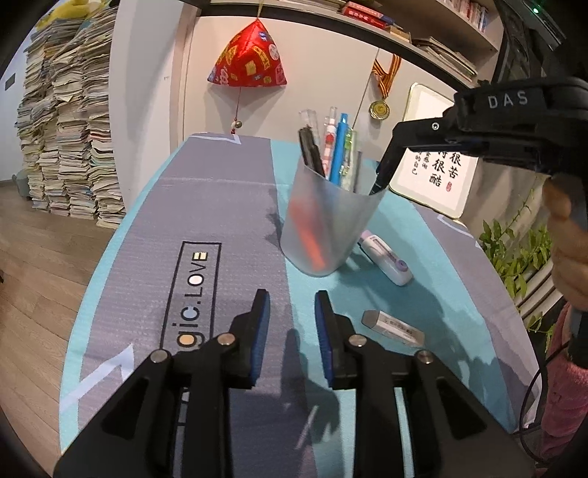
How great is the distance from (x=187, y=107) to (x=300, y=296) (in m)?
0.647

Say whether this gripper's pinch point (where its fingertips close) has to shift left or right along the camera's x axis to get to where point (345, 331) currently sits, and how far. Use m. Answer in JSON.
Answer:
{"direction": "right", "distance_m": 0.021}

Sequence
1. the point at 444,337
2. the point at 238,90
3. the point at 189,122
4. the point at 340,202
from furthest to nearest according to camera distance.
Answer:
the point at 189,122
the point at 238,90
the point at 444,337
the point at 340,202

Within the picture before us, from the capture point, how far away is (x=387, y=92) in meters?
0.524

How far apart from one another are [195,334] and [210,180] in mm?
212

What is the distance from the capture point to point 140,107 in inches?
17.54

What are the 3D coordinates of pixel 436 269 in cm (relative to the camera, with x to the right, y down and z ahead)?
(19.0, 3.9, 26.1)

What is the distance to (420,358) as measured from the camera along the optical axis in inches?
2.48

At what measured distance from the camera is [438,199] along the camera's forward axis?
380mm

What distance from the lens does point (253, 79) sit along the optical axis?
1.411 feet

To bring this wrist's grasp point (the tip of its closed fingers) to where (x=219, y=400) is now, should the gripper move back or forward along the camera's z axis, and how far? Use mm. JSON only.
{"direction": "back", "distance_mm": 83}

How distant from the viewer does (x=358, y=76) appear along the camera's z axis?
19.86 inches

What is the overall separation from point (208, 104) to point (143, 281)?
1.920ft

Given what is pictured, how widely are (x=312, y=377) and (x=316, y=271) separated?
96 mm

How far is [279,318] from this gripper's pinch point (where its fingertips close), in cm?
5.0

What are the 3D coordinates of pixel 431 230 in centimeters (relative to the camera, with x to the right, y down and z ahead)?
(22.9, -1.6, 33.0)

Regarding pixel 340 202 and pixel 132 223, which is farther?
pixel 132 223

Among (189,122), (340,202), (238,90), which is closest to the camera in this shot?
(340,202)

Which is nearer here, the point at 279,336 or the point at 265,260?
the point at 279,336

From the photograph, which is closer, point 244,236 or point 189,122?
point 244,236

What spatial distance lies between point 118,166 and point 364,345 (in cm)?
84.2

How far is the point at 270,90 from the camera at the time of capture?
52.9cm

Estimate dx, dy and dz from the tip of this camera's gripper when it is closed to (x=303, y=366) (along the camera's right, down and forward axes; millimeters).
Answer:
(6, 56, 14)

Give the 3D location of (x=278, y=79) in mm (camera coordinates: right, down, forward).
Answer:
(-45, -415, 477)

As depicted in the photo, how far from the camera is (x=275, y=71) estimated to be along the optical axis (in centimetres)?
44.2

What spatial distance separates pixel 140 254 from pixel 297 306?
6.02 inches

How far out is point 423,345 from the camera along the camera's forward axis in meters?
0.172
